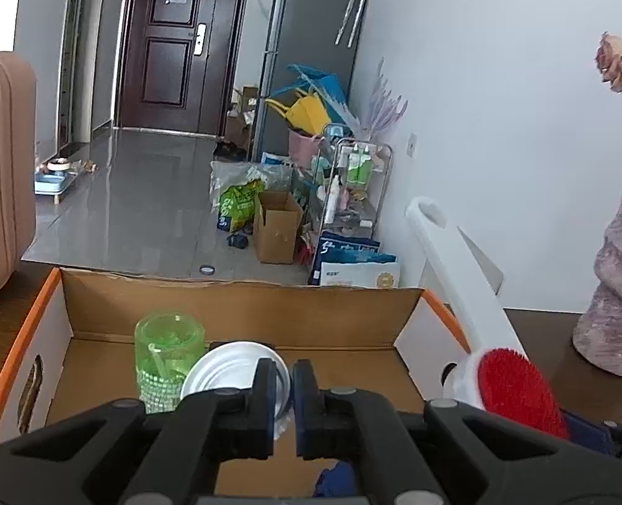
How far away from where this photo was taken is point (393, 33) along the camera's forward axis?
211.0 cm

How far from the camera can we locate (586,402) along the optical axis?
415 mm

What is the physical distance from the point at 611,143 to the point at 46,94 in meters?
3.15

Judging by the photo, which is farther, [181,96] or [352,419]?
[181,96]

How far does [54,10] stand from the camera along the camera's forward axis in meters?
2.40

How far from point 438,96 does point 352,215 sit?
26.93 inches

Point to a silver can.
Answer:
(220,371)

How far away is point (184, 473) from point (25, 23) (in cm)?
288.7

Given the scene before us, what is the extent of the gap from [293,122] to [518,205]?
1714mm

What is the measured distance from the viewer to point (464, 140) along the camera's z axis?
4.553 feet

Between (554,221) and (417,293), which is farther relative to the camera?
(554,221)

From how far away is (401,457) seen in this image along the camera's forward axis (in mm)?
72

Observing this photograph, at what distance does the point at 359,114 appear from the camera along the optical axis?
2.57 m

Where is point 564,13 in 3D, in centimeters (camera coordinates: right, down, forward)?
(61.7, -57.1, 88.6)

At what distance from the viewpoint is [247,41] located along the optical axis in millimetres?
4186

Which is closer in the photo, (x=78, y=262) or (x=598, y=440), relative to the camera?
(x=598, y=440)

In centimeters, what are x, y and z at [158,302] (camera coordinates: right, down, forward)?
(-12.6, 4.1, 37.0)

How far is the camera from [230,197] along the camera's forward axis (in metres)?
2.47
